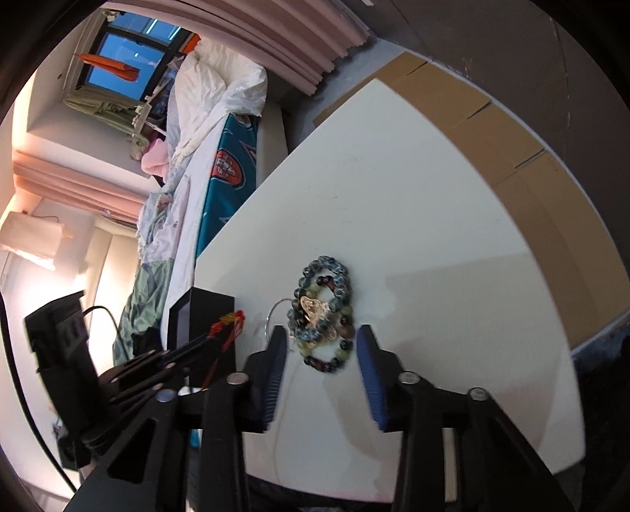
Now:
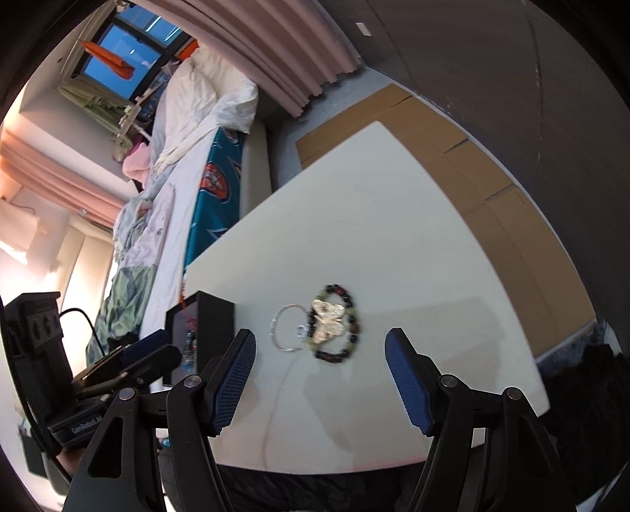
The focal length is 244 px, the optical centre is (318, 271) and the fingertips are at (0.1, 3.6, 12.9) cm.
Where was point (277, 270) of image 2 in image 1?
[271, 259]
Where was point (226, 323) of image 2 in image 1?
[224, 320]
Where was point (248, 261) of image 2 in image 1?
[246, 249]
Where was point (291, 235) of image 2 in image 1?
[286, 217]
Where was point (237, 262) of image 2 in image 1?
[237, 251]
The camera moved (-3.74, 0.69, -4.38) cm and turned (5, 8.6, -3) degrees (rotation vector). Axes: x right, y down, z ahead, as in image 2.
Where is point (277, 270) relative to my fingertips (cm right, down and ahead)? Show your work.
In image 1: (271, 259)
Lens distortion: small
With the camera's turn undone = (271, 259) rotated by (-5, -8.6, 3) degrees = (232, 277)
Disparity in x = 232 - 277 = -45 px
Pixels from centre = 232 - 318 = -86 px
Depth = (focal length * move right - pixels from centre * move ahead) / disparity = (244 * (-3.74) - (-86) * (-4.38)) / (-45) = (-912.56 - 376.68) / (-45) = -1289.24 / (-45) = 28.6 cm
Right of the camera = (x - centre x) * depth / focal length = (277 - 318) * 28.6 / 244 = -4.8 cm
Down from the camera = (y - centre y) * depth / focal length = (270 - 271) * 28.6 / 244 = -0.1 cm
From the fingertips = (right, down, depth) - fingertips = (-4.8, -0.1, 28.6) - (0.1, 3.6, 12.9) = (-4.9, -3.7, 15.7) cm
Between the fingers? no
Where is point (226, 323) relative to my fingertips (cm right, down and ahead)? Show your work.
In image 1: (224, 320)
Lens distortion: small
With the camera's turn undone = (224, 320) rotated by (-5, -8.6, 3) degrees = (173, 341)
Disparity in x = 173 - 226 = -53 px
Pixels from centre = 173 - 318 = -145 px
Depth = (focal length * move right - pixels from centre * move ahead) / disparity = (244 * (-3.74) - (-145) * (-4.38)) / (-53) = (-912.56 - 635.1) / (-53) = -1547.66 / (-53) = 29.2 cm
Right of the camera ≈ -11.8 cm
Down from the camera ≈ 6.8 cm
From the fingertips = (right, down, depth) - fingertips = (-11.8, 6.8, 29.2) - (0.1, 3.6, 12.9) = (-11.9, 3.2, 16.3) cm
Between the fingers? no
